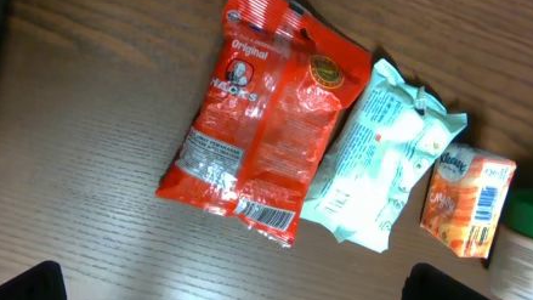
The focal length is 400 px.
Is the pale green packet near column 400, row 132 located up or down from the red snack bag near column 291, row 73, as seen in the picture?
Down.
Left or right: which way does the red snack bag near column 291, row 73 travel to reach the pale green packet in this shot?
Right.
Moving the gripper 10 in ahead, are its fingertips carried past the red snack bag near column 291, row 73? Yes or no?
Yes.
